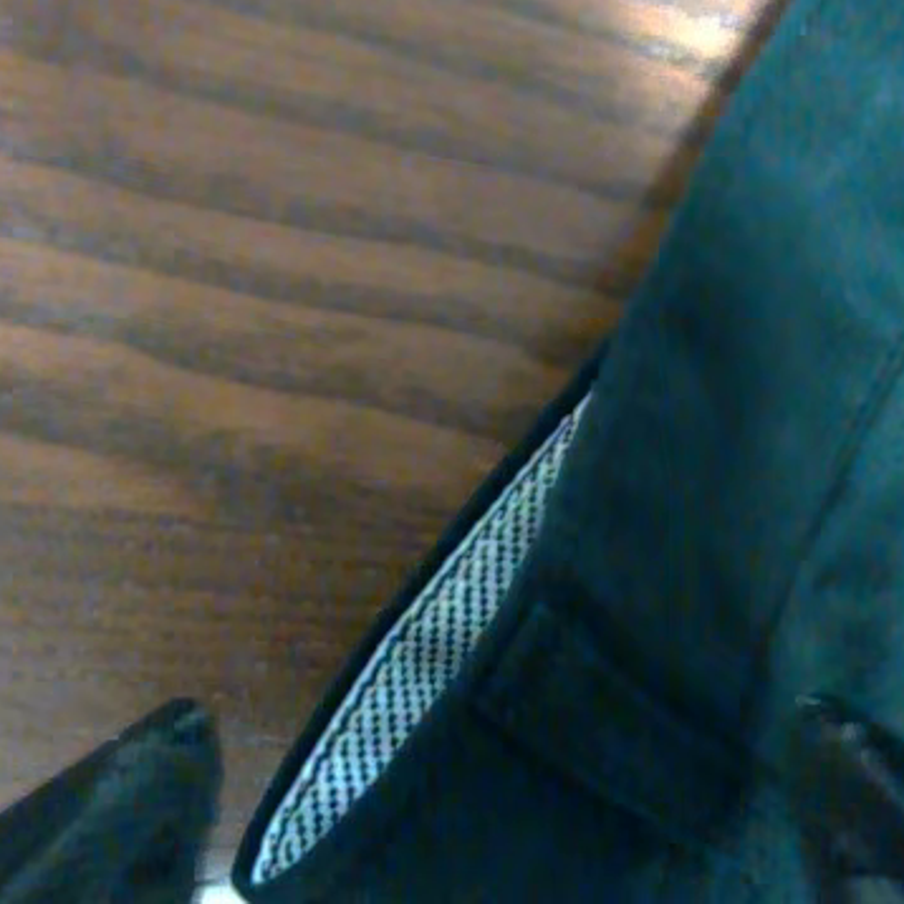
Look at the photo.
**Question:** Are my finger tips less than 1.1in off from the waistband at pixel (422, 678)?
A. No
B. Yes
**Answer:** B

